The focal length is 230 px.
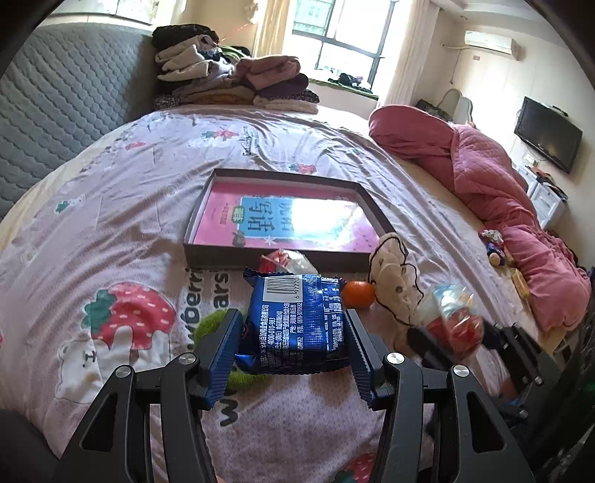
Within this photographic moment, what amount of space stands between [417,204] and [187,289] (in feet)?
1.801

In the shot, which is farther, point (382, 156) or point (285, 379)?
point (382, 156)

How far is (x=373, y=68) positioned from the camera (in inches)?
100.28

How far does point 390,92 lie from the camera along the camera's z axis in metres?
2.210

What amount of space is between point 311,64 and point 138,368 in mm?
3719

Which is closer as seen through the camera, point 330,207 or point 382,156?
point 330,207

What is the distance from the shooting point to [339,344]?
106mm

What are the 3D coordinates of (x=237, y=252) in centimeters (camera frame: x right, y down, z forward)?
(-6.4, -0.2, 25.8)

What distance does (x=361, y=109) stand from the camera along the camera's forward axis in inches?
99.59

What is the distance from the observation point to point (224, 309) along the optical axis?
0.227 m

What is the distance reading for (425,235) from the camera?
0.413 metres

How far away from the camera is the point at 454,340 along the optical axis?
0.109 meters

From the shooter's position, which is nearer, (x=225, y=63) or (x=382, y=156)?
(x=382, y=156)

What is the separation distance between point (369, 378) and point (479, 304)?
0.380 metres

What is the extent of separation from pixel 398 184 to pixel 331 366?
2.002 feet

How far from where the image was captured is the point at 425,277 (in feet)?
1.065

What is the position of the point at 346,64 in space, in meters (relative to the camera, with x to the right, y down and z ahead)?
(0.805, -2.896, 2.539)

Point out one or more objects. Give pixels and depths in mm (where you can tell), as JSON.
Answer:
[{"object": "cream plush toy", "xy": [394, 283], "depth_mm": 222}, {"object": "pink quilt", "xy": [494, 193]}, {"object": "blue snack packet", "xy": [298, 334], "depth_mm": 106}, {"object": "shallow dark box", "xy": [224, 258], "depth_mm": 261}]
